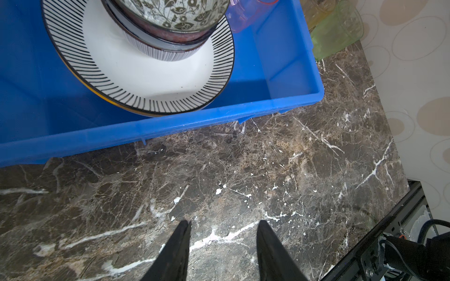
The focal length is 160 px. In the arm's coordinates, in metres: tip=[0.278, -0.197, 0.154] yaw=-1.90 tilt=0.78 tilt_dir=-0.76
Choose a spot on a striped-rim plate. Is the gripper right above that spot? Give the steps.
Striped-rim plate: pixel (150, 80)
Where the gripper would land: (181, 201)
Offset right in the picture ≈ -0.054 m
Offset up in the picture ≈ 0.144 m
Picture right, in the arm's axes = (cos(yaw), sin(yaw)) = (cos(-1.90), sin(-1.90)) = (-0.323, -0.946)
Picture up, in the arm's axes = (-sin(yaw), cos(yaw)) = (0.946, -0.323)
Move = offset right × picture right + offset up × picture up = -0.054 × (-0.323, -0.946) + 0.144 × (0.946, -0.323) = (0.154, 0.005) m
New position = tip + move = (0.278, -0.197) + (0.154, 0.005) = (0.432, -0.192) m
Distance to move = √(0.154² + 0.005²) = 0.154 m
Lined up (within 0.02 m)? 0.154 ≥ 0.02, so no
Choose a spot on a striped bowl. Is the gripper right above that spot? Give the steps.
Striped bowl: pixel (158, 51)
Where the gripper would land: (181, 201)
Offset right in the picture ≈ -0.045 m
Offset up in the picture ≈ 0.145 m
Picture right, in the arm's axes = (cos(yaw), sin(yaw)) = (cos(-1.90), sin(-1.90)) = (-0.323, -0.946)
Picture up, in the arm's axes = (-sin(yaw), cos(yaw)) = (0.946, -0.323)
Move = offset right × picture right + offset up × picture up = -0.045 × (-0.323, -0.946) + 0.145 × (0.946, -0.323) = (0.152, -0.004) m
New position = tip + move = (0.278, -0.197) + (0.152, -0.004) = (0.430, -0.201) m
Distance to move = √(0.152² + (-0.004)²) = 0.152 m
Lined up (within 0.02 m)? 0.152 ≥ 0.02, so no
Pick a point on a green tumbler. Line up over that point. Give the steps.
Green tumbler: pixel (337, 29)
Where the gripper would land: (181, 201)
Offset right in the picture ≈ 0.271 m
Offset up in the picture ≈ 0.299 m
Picture right, in the arm's axes = (cos(yaw), sin(yaw)) = (cos(-1.90), sin(-1.90)) = (-0.323, -0.946)
Picture up, in the arm's axes = (-sin(yaw), cos(yaw)) = (0.946, -0.323)
Move = offset right × picture right + offset up × picture up = 0.271 × (-0.323, -0.946) + 0.299 × (0.946, -0.323) = (0.195, -0.353) m
New position = tip + move = (0.278, -0.197) + (0.195, -0.353) = (0.473, -0.550) m
Distance to move = √(0.195² + (-0.353)²) = 0.403 m
Lined up already (within 0.02 m)? 0.403 ≥ 0.02, so no
